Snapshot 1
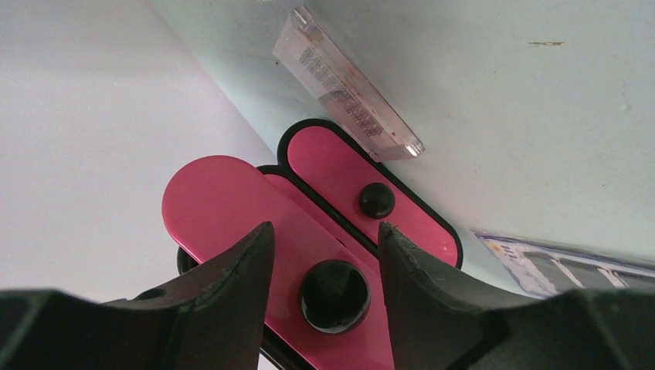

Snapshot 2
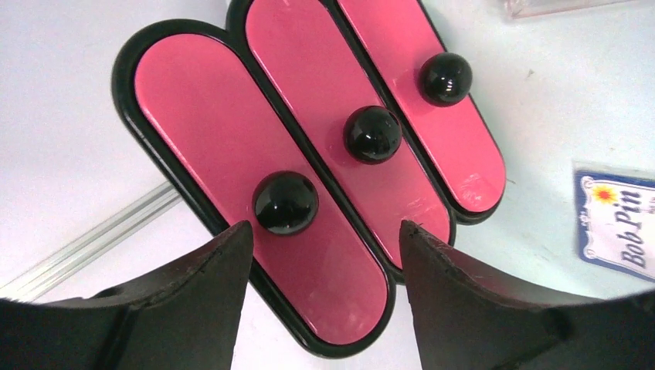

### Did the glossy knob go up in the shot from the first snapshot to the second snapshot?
Yes

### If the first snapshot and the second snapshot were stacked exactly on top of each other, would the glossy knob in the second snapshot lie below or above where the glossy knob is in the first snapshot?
Above

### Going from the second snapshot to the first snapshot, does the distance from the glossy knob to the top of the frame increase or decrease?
Increase

